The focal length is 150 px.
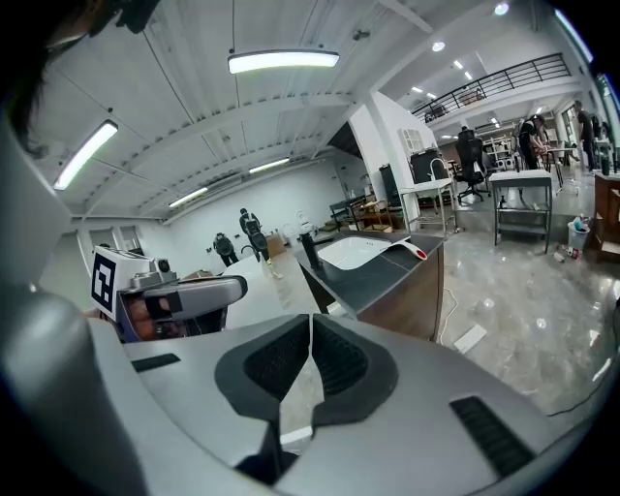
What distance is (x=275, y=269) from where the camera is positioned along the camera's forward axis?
3294 millimetres

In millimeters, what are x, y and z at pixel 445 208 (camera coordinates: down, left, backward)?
(-628, -2341, -2018)

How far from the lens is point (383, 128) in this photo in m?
2.00

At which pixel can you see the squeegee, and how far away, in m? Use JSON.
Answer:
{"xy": [409, 247], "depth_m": 0.489}

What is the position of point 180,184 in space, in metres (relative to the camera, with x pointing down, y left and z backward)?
(-1.548, 3.376, -2.886)

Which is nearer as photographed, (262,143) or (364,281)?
(364,281)

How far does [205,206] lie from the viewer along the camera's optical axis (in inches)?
174.60

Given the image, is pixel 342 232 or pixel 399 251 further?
pixel 342 232

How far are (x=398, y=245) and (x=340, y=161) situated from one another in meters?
5.85

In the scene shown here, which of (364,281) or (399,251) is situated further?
(399,251)

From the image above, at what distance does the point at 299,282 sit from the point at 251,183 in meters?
3.96

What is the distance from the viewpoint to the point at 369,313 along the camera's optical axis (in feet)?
1.21

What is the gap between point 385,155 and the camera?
9.527 feet

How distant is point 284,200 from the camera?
5155 mm

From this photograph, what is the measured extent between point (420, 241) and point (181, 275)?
666.0cm

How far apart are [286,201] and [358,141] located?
10.359 ft

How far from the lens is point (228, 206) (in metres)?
4.67

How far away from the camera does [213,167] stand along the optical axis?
3090mm
